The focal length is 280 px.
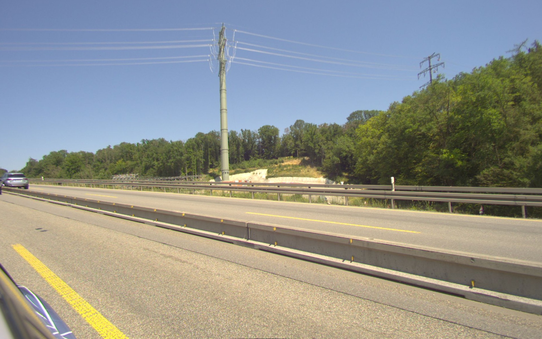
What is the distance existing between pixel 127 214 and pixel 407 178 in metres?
56.0

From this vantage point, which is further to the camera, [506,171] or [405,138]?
[405,138]

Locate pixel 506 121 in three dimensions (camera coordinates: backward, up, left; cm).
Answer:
(-4059, 663, -3452)

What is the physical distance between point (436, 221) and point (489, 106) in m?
44.4

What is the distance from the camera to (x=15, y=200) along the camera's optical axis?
17.8m

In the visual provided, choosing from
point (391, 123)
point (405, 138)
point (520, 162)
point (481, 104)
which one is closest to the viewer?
point (520, 162)

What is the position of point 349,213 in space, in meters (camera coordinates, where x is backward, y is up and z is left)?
(-9.95, -1.55, -2.93)

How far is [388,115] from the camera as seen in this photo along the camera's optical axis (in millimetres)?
79967

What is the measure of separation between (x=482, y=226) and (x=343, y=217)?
368 centimetres

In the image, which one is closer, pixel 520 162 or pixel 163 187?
pixel 163 187

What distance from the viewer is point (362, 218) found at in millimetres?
8919

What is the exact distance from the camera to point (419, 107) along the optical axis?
5136 centimetres

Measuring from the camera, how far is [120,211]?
9778mm

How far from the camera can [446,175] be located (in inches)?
1951

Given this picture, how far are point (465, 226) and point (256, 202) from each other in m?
8.86

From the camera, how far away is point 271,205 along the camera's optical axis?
504 inches

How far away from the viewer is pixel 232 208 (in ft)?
39.5

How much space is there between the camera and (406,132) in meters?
52.6

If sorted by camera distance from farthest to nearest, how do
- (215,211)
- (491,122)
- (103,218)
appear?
1. (491,122)
2. (215,211)
3. (103,218)

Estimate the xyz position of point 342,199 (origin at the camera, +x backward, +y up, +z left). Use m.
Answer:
(-13.95, -1.47, -3.75)

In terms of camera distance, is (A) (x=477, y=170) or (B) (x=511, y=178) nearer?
(B) (x=511, y=178)

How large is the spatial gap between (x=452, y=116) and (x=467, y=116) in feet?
8.07

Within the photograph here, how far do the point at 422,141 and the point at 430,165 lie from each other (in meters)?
8.67
